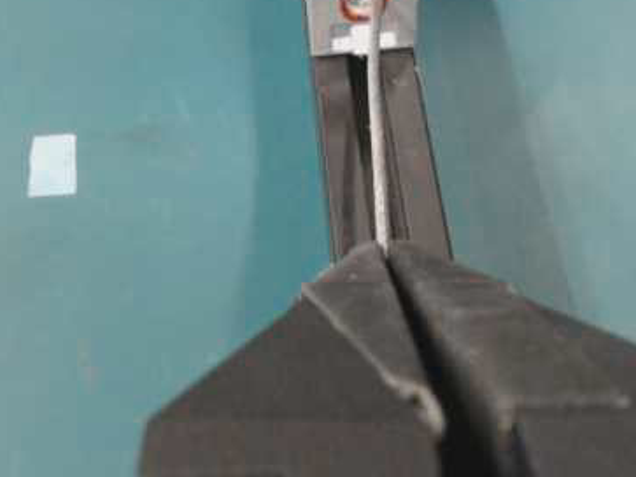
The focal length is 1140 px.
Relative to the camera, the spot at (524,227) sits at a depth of 0.241m.
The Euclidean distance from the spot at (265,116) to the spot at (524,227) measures 0.065m.
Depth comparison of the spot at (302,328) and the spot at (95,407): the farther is the spot at (95,407).
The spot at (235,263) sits 0.238m from the camera.
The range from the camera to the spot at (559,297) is 0.231m.
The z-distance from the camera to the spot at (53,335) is 0.230m.
